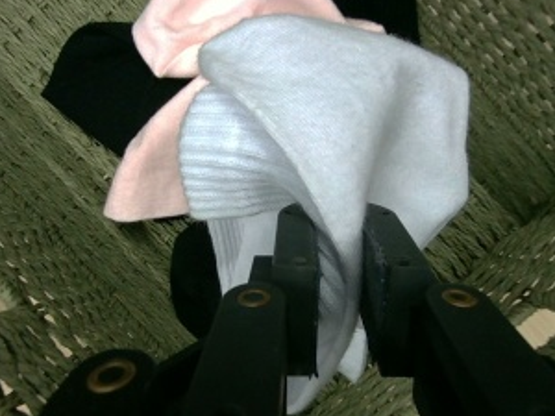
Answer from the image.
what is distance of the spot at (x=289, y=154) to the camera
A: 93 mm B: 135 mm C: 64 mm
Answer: A: 93 mm
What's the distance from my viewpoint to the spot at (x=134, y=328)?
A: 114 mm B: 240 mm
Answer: B: 240 mm
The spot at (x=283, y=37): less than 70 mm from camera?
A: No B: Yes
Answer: A: No
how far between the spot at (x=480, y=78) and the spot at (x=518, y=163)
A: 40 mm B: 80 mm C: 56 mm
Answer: C: 56 mm
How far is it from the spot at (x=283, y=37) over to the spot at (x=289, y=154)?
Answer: 32 mm
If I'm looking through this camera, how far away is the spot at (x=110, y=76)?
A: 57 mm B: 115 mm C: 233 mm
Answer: C: 233 mm
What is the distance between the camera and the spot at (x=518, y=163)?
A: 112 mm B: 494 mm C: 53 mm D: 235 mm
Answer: D: 235 mm
